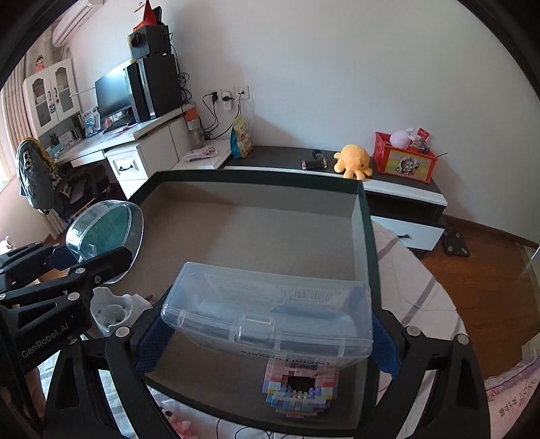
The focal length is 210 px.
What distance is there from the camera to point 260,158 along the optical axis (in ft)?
3.559

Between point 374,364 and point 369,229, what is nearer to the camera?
point 374,364

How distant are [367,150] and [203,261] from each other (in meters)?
1.190

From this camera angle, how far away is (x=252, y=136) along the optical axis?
119.4 cm

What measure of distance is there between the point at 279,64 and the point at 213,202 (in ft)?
3.357

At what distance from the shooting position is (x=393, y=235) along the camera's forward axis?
22.8 cm

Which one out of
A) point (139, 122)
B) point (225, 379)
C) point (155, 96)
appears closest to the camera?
point (225, 379)

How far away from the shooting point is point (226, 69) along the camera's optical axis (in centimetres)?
90.7

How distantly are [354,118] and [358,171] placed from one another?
1.192 ft

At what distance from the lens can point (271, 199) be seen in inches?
10.26

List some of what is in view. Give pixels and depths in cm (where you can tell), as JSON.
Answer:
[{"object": "clear flat plastic case", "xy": [270, 314]}, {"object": "box", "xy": [366, 243], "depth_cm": 16.6}, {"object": "striped cloth", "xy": [415, 287], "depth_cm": 17.1}]

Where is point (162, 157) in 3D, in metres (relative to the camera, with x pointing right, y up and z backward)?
(-0.552, 0.392, -0.963)

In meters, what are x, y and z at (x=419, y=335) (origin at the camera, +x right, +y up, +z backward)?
(0.063, -0.043, -0.060)

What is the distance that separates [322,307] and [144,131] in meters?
1.063

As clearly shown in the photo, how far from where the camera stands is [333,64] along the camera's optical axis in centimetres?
77.4

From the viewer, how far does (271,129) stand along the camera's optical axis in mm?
1135

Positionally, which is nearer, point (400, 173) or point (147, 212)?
point (147, 212)

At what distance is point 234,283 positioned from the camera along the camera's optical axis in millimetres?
90
